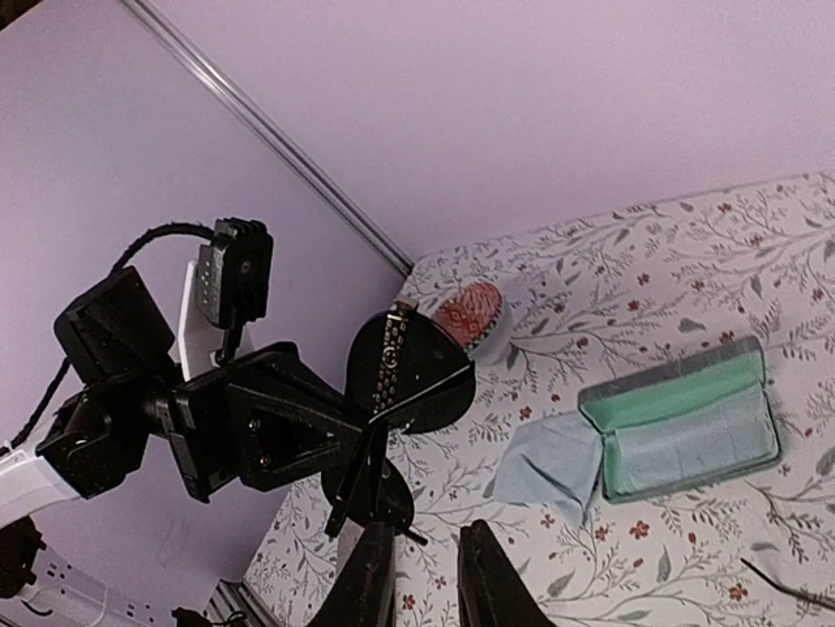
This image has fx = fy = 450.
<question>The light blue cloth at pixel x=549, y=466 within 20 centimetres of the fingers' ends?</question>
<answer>no</answer>
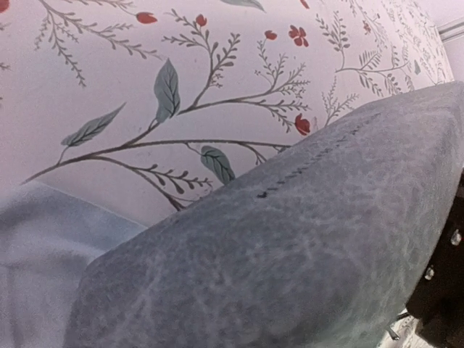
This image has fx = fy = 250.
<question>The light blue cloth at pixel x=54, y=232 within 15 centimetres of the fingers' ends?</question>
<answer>yes</answer>
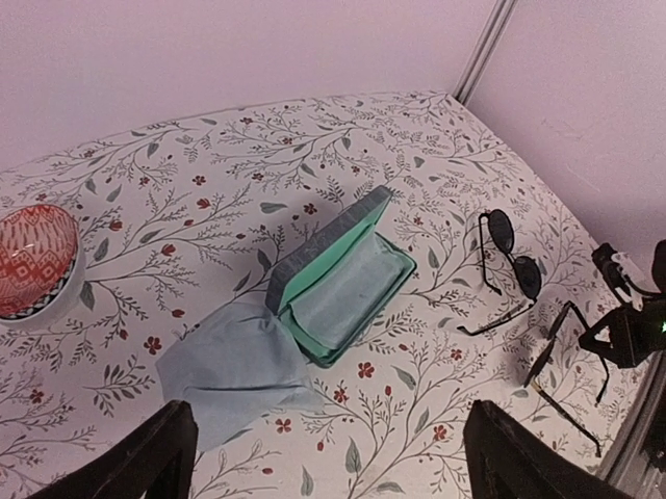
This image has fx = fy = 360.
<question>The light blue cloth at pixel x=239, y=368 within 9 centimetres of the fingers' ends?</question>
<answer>no</answer>
